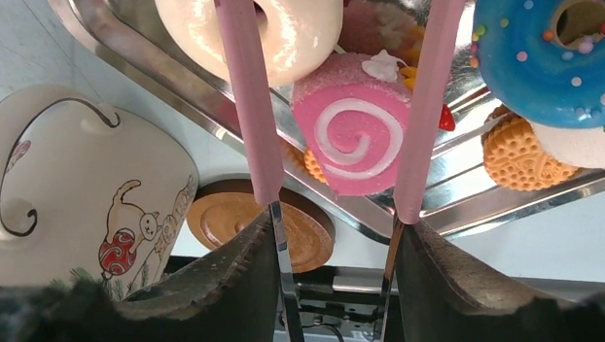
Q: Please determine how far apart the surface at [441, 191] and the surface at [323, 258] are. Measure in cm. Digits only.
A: 11.3
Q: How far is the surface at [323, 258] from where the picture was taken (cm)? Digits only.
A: 32.2
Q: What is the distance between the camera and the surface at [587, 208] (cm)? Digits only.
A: 23.7
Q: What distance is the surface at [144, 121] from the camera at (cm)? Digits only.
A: 25.2
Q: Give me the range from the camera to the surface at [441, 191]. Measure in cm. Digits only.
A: 25.0
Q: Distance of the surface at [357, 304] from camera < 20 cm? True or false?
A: false
